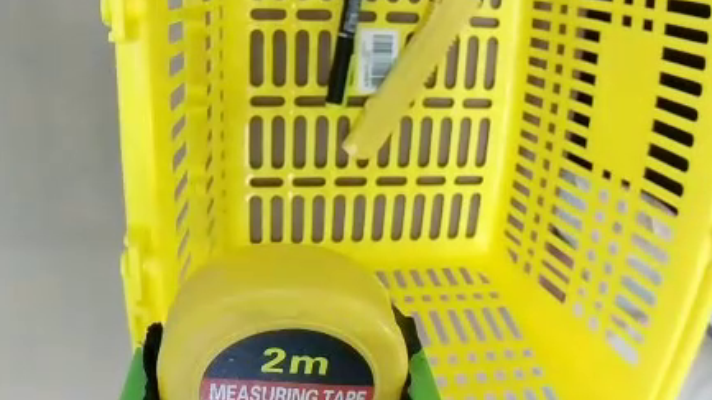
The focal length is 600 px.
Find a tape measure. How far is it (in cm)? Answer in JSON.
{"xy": [282, 366], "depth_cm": 11.6}
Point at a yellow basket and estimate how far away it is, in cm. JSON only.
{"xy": [541, 213], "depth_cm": 34.9}
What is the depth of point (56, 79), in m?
0.358
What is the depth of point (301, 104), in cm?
37.0
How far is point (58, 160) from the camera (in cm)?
37.6
